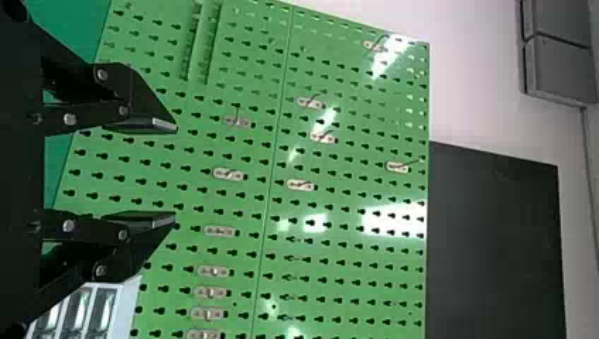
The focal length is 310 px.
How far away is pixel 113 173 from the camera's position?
2.446ft

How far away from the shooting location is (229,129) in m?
0.838

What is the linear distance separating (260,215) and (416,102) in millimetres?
627

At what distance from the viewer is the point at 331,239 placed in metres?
0.849

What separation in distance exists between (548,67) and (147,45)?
153.1 cm

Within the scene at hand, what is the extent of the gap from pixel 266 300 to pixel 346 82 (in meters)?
0.674

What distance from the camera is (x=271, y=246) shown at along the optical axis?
80.6 cm

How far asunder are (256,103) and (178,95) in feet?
0.698

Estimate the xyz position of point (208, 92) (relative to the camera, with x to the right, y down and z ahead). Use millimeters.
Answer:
(-251, -219, 841)

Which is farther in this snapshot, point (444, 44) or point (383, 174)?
point (444, 44)

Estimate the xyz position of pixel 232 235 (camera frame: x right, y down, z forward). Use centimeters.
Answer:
(-17.2, 16.4, 78.7)

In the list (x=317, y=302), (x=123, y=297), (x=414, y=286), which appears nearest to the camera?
(x=123, y=297)

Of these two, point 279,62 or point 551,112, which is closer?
point 279,62

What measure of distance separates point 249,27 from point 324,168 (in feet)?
1.573

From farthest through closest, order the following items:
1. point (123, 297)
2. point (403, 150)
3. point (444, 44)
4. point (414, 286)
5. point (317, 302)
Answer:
point (444, 44), point (403, 150), point (414, 286), point (317, 302), point (123, 297)

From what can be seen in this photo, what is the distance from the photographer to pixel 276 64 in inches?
35.70

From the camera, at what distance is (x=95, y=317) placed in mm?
555

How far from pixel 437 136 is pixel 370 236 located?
0.510 meters

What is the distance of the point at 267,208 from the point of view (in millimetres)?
823

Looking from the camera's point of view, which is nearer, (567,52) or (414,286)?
(414,286)

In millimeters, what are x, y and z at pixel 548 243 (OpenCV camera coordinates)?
(916, 264, 1107)

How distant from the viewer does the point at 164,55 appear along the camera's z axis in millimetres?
834

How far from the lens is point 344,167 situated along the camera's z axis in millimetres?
898
